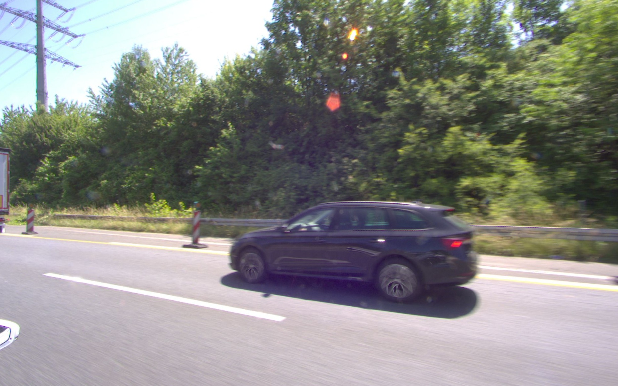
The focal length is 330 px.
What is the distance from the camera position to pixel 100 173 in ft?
95.1

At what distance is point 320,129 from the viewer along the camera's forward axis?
60.7 feet

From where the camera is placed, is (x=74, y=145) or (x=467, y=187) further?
(x=74, y=145)

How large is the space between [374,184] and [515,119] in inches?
233

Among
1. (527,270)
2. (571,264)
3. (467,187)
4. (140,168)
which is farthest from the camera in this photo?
(140,168)

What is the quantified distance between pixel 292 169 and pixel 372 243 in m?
11.8

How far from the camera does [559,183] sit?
1092 cm

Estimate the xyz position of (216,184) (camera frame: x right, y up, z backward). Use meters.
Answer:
(-5.74, 0.48, -20.13)

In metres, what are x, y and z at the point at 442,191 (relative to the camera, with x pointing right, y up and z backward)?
(5.26, 0.07, -12.84)

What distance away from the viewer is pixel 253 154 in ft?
66.0

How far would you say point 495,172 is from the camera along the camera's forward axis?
489 inches

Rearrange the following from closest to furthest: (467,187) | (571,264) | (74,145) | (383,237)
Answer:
(383,237), (571,264), (467,187), (74,145)

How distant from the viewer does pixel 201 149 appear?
23.7m

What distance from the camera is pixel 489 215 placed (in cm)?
1120

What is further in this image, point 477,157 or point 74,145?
point 74,145

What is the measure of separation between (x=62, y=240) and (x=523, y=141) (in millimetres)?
18780

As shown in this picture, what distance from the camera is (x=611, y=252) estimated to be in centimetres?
827

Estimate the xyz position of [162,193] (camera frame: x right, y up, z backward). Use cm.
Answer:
(-1065, 0, -2359)

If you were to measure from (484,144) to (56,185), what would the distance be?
35.6 metres

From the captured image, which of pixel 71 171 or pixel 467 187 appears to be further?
pixel 71 171

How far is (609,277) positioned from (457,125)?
29.2 feet

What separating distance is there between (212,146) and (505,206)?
64.0 feet

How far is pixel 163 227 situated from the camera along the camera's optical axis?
54.6 feet
